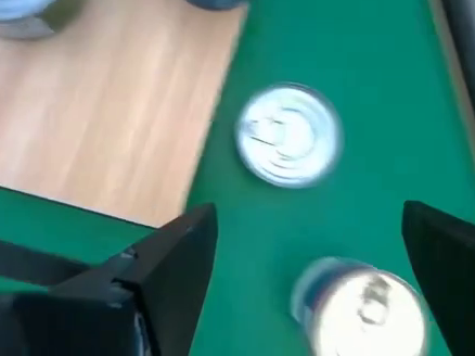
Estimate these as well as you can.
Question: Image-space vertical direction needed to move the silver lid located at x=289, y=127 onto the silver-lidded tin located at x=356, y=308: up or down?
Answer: down

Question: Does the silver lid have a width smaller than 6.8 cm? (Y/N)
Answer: N.

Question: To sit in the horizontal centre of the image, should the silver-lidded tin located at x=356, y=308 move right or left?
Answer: left

